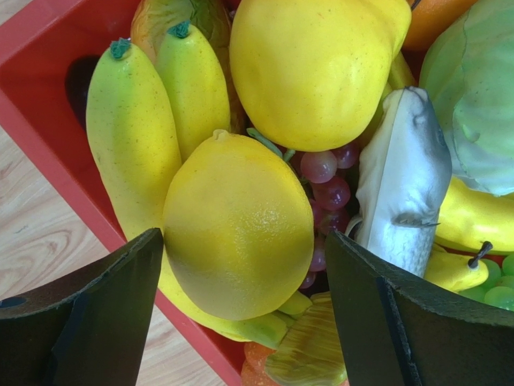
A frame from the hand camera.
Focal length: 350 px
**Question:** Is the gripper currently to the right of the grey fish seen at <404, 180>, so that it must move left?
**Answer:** no

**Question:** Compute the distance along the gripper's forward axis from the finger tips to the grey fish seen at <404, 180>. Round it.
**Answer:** 2 centimetres

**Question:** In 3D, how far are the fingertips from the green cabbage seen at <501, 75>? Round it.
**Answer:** 12 centimetres

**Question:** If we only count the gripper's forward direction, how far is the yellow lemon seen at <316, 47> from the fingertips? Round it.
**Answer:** 4 centimetres

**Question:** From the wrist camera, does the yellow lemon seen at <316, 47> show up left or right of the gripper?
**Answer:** right

